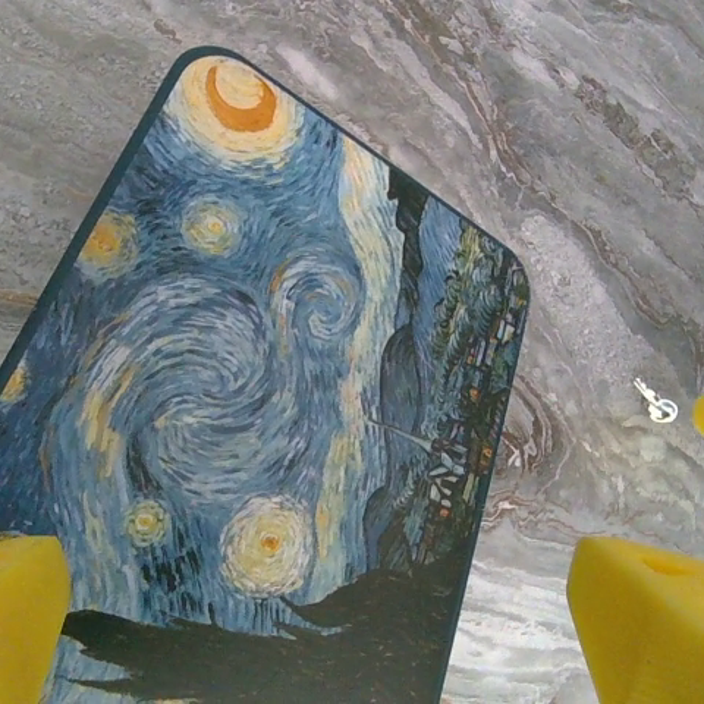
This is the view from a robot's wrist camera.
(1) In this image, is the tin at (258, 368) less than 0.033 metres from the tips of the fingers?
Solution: No
